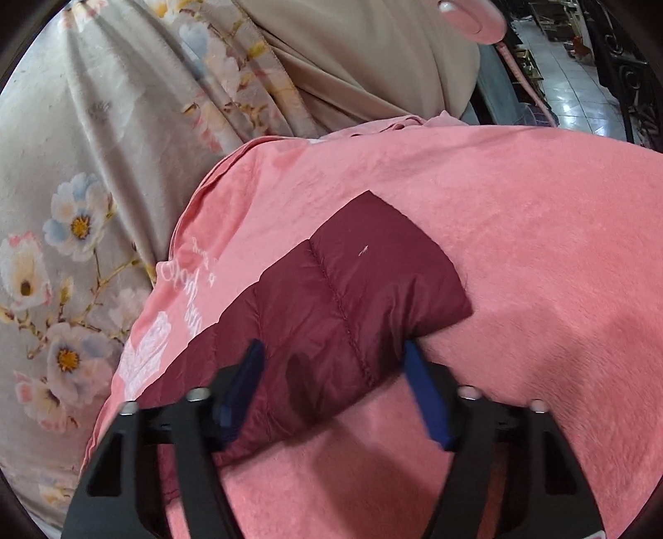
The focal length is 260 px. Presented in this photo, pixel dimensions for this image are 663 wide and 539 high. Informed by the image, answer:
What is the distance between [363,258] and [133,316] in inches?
21.80

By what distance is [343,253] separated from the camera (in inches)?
6.41

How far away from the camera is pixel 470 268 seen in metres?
0.115

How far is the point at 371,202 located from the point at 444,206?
2.21 inches

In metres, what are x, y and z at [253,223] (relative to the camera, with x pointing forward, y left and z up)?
(0.328, 0.106, 0.072)

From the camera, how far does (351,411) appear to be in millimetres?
112

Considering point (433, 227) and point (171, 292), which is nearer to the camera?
point (433, 227)

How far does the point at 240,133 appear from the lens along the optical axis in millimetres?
434

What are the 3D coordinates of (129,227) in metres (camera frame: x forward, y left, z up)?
(0.374, 0.392, 0.097)

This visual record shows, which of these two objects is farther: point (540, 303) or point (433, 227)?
point (433, 227)

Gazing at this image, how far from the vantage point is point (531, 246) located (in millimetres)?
97

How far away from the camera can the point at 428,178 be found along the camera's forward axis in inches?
6.70

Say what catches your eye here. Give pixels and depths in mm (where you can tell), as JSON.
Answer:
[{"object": "tiled floor", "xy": [580, 95]}, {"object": "sleeve", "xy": [352, 290], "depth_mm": 140}]

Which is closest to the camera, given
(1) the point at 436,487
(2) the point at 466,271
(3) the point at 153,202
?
(1) the point at 436,487

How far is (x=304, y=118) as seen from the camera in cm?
43.9

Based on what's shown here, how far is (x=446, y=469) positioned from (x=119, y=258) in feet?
1.888

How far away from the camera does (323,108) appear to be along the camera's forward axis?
0.448 metres

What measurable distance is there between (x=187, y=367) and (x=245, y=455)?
114 millimetres
